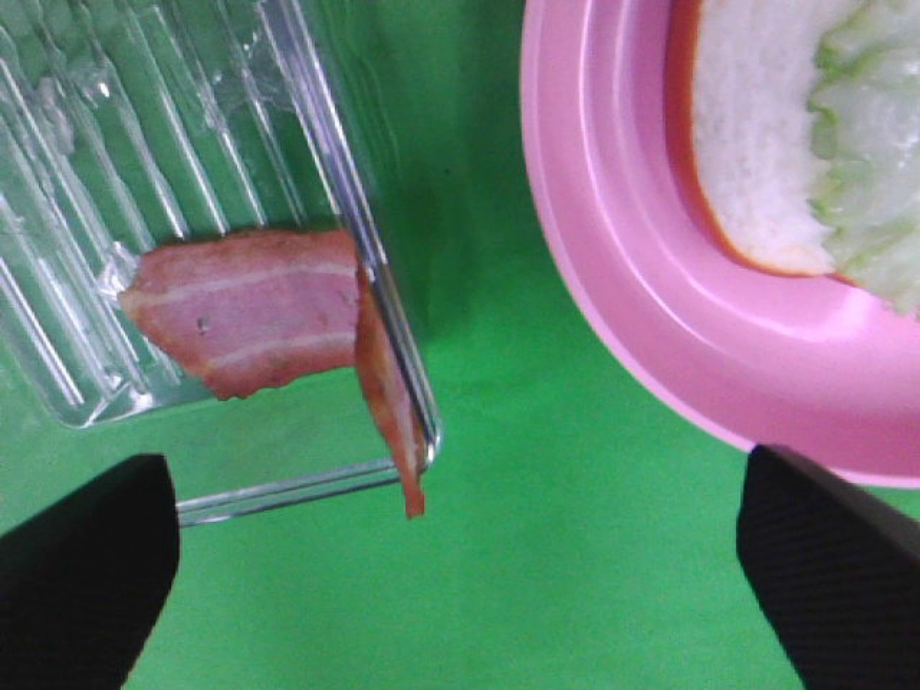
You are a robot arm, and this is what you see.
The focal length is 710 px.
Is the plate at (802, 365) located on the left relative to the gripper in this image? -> No.
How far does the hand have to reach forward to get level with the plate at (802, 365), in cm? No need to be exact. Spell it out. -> Seven centimetres.
